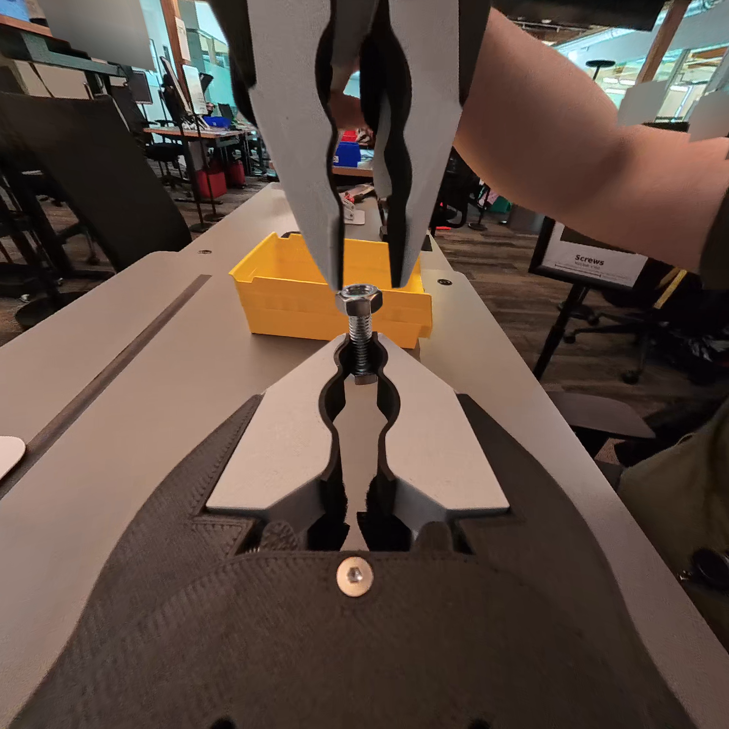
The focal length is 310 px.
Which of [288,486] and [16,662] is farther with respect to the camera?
[16,662]

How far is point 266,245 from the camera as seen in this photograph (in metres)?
0.545

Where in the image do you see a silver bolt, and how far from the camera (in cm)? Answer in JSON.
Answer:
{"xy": [360, 347], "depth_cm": 12.6}

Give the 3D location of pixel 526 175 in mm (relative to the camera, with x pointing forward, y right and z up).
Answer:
(258, 137, 160)

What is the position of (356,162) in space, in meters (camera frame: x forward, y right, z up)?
(1.773, -0.045, 1.172)

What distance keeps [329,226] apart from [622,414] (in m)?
0.697

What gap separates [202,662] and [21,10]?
264.8 centimetres

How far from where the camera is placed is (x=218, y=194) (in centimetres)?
415.7

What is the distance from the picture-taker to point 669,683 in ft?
0.671

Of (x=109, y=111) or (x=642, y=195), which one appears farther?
(x=109, y=111)

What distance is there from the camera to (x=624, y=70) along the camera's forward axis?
491.4 centimetres

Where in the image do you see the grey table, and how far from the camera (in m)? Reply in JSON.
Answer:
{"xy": [158, 355], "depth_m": 0.431}

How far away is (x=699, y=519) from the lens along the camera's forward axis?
1.040ft

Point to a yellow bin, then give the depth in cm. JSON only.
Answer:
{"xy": [299, 315], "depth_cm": 44.9}

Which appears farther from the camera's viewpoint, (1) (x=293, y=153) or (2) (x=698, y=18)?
(2) (x=698, y=18)

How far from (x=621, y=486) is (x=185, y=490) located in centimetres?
58.5

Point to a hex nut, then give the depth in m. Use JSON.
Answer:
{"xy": [358, 301], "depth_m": 0.115}

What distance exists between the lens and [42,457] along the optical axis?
0.971 feet

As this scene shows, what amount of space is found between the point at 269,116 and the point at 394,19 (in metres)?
0.050

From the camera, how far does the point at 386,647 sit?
0.043m

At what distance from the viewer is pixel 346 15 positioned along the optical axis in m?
0.110
